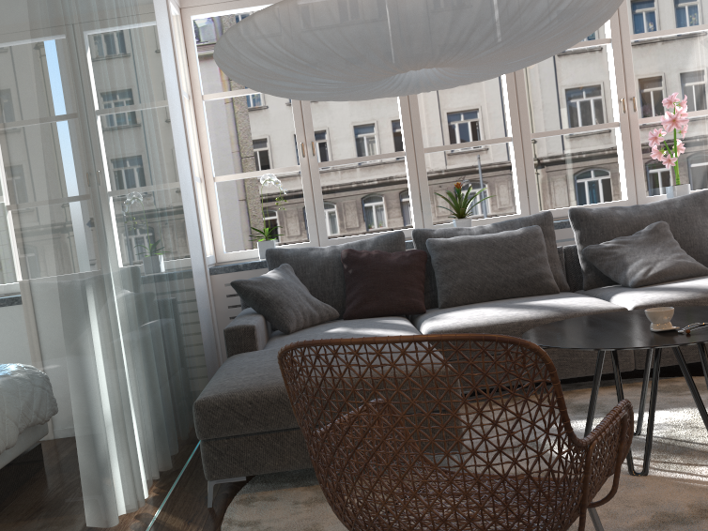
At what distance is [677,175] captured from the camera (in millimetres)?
5334

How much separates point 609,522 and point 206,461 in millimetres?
1395

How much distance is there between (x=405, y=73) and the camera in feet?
10.4

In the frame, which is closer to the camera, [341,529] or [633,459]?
[341,529]

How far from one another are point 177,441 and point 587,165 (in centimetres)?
5273

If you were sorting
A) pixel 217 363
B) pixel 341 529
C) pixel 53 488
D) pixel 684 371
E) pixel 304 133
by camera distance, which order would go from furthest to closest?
pixel 304 133, pixel 217 363, pixel 684 371, pixel 341 529, pixel 53 488

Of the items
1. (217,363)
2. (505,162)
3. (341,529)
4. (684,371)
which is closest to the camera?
(341,529)

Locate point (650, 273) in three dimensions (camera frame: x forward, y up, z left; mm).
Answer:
(4421, -44, -1536)

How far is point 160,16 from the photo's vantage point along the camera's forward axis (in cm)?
456

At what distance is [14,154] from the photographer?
205 cm

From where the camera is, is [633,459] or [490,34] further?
[633,459]

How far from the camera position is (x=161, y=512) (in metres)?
2.99

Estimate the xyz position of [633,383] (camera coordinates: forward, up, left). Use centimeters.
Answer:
(412, -58, -136)

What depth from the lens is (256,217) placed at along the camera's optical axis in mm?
61939

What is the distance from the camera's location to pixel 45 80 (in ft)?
7.81

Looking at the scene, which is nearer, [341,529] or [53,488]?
[53,488]

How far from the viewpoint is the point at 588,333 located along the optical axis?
2939mm

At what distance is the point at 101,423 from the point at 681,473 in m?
1.86

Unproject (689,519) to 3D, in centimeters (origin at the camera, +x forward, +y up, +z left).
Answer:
(237, -72, -94)

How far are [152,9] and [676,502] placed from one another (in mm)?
3409

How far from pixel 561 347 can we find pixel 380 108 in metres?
58.5

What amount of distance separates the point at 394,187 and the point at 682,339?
57850 millimetres

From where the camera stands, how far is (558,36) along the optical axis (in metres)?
2.82
